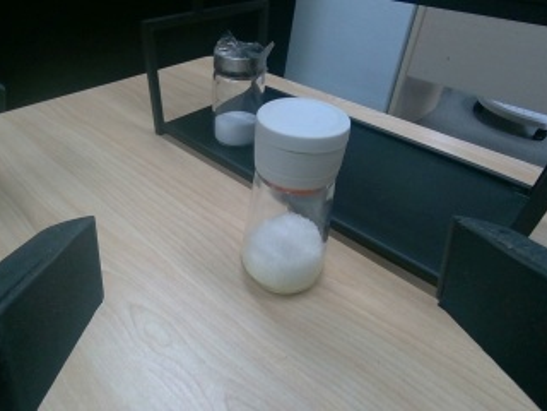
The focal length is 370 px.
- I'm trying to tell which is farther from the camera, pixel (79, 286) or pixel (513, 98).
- Pixel (513, 98).
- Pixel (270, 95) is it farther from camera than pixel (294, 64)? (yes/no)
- No.
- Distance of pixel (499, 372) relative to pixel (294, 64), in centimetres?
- ~189.5 cm.
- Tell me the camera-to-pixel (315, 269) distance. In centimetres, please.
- ~29.1 cm.
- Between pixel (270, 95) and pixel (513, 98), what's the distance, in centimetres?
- ~124.2 cm.
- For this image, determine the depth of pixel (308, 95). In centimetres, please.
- ~63.5 cm.
